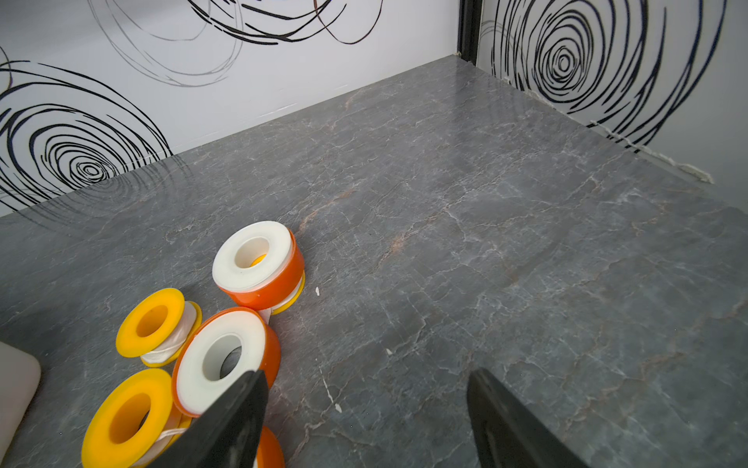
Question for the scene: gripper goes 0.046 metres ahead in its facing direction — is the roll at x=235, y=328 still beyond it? yes
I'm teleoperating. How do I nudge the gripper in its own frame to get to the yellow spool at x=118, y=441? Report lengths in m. left: 0.17 metres / down: 0.11 metres / forward: 0.03 metres
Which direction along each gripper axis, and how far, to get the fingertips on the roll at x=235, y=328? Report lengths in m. left: 0.10 metres / down: 0.07 metres / forward: 0.09 metres
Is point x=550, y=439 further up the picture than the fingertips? no
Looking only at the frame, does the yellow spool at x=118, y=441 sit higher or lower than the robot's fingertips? lower
